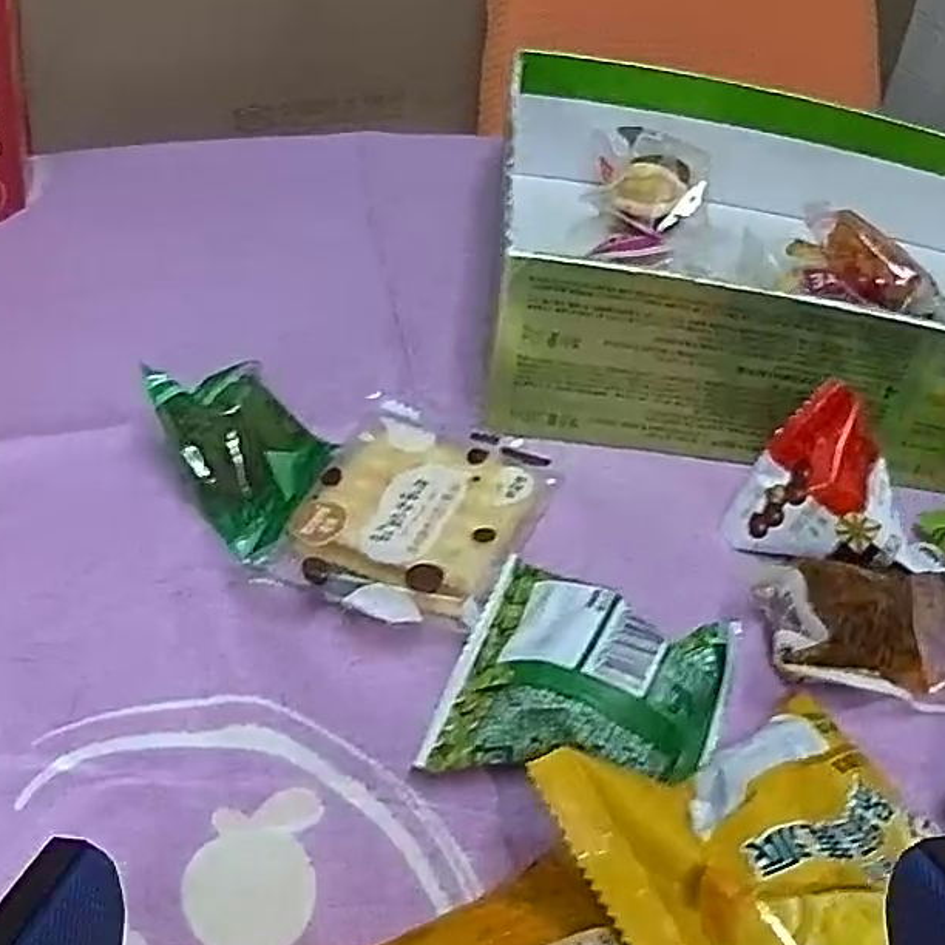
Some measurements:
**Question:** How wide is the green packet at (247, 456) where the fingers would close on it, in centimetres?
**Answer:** 3.5

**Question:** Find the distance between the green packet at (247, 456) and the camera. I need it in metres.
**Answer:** 0.262

